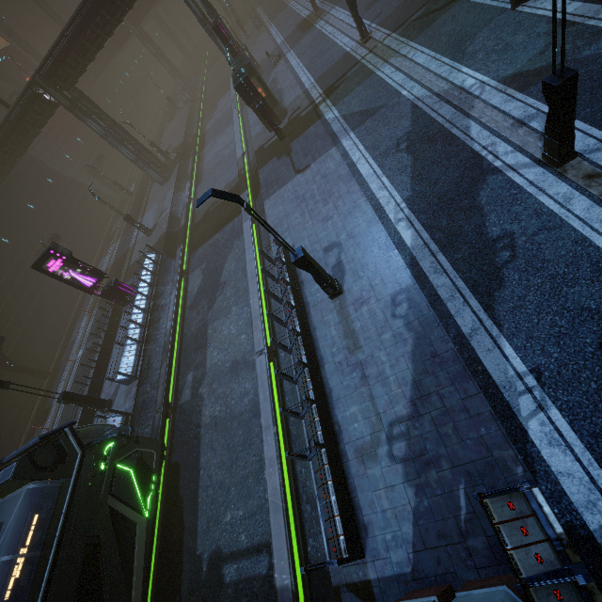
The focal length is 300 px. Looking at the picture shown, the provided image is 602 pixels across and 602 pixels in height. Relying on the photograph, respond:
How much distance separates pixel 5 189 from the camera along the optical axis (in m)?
31.1

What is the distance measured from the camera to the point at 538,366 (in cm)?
671

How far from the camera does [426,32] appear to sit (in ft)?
52.4

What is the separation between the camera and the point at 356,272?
1109 cm

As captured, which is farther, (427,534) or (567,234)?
(567,234)

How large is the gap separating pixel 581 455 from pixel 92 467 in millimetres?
13473

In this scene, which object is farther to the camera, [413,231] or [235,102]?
[235,102]

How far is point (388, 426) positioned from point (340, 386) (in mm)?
1892

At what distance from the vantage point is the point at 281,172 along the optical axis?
18172 mm

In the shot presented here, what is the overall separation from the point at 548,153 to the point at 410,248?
14.5 ft

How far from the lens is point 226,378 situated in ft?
46.5

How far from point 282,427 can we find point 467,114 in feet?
44.9

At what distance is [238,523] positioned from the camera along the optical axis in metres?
10.4

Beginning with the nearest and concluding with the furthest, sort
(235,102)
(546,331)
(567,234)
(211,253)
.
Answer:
(546,331), (567,234), (211,253), (235,102)

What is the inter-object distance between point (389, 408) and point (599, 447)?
4.06m

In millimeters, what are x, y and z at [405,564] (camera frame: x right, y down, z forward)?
(2247, 5653, 6449)

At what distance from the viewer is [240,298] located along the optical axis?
16.5 metres

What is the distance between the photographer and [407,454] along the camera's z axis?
7.39m

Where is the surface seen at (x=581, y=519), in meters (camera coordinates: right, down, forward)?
(4.99, 3.89, 5.35)

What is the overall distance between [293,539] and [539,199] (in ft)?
39.4

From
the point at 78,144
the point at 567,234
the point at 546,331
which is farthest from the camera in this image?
the point at 78,144

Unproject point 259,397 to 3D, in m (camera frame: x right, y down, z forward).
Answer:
(-1.60, 3.68, 11.48)

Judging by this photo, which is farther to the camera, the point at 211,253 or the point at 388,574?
the point at 211,253
